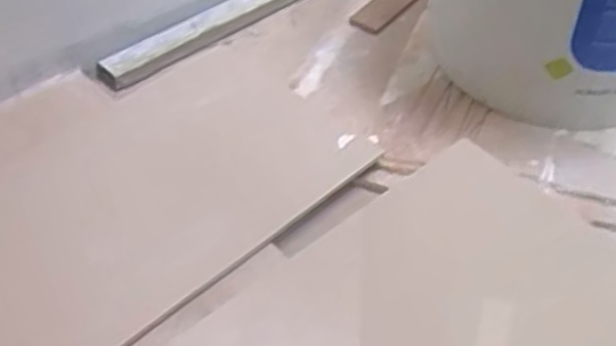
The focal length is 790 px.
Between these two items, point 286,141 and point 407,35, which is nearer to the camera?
point 286,141

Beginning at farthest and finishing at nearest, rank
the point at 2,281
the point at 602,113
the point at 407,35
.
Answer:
the point at 407,35 > the point at 602,113 > the point at 2,281

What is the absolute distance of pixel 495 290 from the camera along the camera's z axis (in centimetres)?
243.3

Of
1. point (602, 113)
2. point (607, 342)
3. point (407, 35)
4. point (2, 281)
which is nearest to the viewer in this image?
point (2, 281)

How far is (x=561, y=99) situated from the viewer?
2.341 feet

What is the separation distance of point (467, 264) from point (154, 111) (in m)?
1.836

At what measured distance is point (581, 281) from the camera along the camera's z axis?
92.30 inches

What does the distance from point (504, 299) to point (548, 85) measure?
182.6 cm

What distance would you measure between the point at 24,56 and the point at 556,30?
49.2cm

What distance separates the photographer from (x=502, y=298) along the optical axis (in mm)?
2431

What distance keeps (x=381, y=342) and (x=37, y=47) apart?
6.442 ft

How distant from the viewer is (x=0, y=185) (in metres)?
0.702

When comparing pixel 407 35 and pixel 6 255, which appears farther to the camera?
pixel 407 35

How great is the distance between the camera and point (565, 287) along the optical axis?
2.366 m

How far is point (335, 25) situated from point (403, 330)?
1.819 m

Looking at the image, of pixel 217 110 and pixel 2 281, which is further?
pixel 217 110

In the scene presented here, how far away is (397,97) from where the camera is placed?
0.773 m

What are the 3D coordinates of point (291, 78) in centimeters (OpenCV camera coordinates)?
(-1.7, -9.6, 80.8)

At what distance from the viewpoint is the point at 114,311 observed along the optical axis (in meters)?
0.658

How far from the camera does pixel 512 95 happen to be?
0.740 metres

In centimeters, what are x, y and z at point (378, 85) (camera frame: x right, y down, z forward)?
(7.0, -8.8, 79.3)

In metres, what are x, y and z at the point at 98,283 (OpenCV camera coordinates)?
(-0.174, 0.092, 0.663)

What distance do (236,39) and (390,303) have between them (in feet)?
5.878
